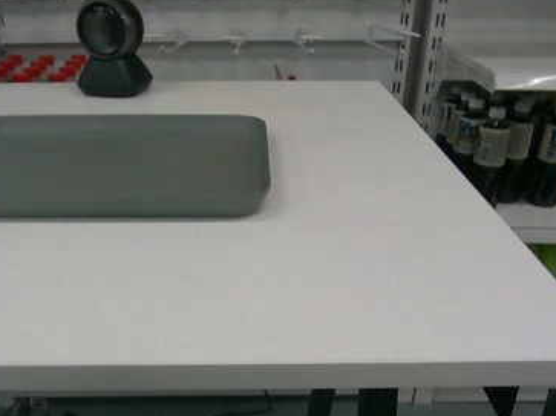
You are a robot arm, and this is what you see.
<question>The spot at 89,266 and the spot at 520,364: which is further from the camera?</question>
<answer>The spot at 89,266.</answer>
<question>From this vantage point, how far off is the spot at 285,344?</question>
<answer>14.3 inches.</answer>
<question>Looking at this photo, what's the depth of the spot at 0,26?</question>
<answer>52.6 inches.</answer>
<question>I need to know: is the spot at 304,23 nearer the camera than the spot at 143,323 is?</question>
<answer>No.</answer>
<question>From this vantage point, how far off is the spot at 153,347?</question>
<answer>14.0 inches.</answer>
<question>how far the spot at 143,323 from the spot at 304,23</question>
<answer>43.9 inches.</answer>
